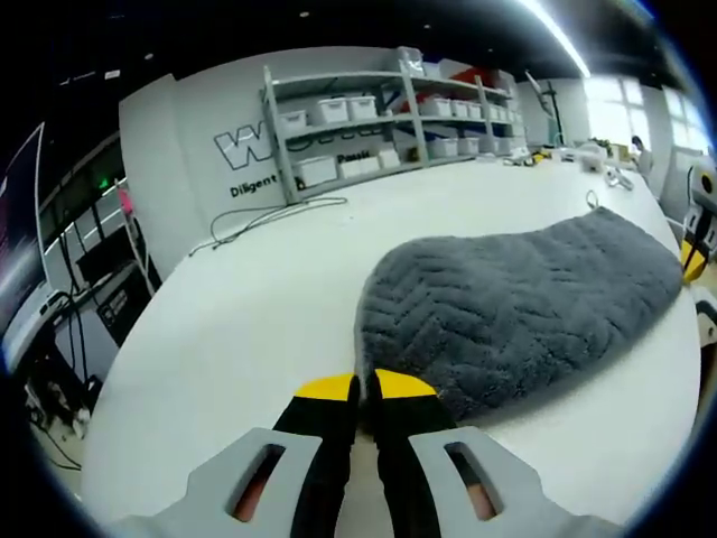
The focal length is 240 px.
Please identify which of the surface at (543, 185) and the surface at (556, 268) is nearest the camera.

The surface at (556, 268)

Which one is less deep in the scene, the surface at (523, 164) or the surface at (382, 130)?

The surface at (523, 164)

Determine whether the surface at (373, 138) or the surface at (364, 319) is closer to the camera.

The surface at (364, 319)

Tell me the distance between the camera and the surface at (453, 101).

95.1 inches

